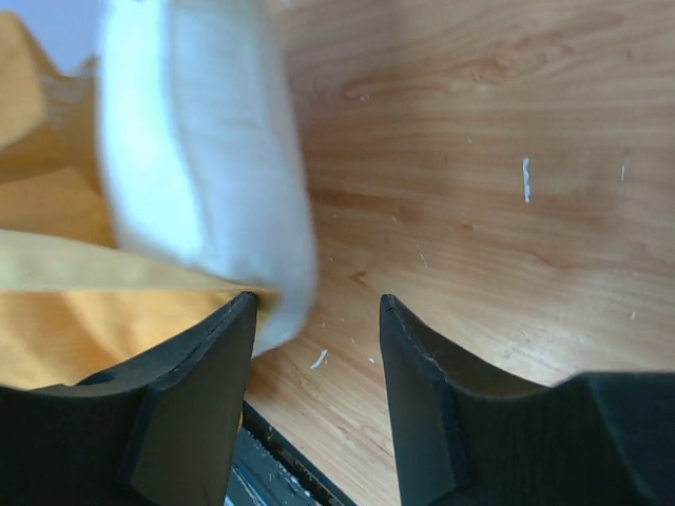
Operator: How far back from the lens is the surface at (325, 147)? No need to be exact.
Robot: 38 cm
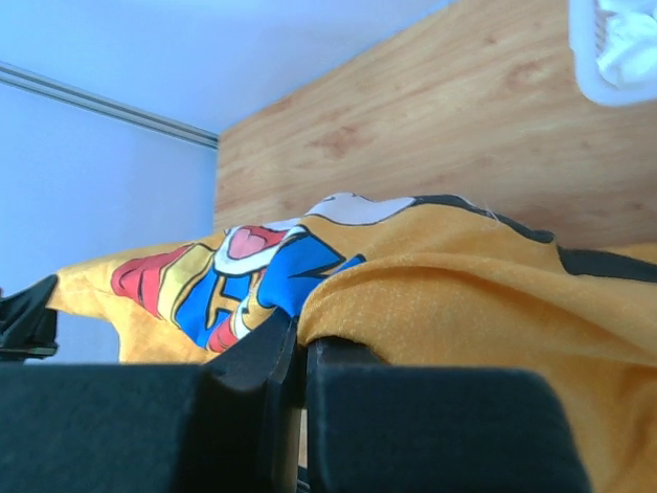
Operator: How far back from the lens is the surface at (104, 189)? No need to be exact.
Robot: 89 cm
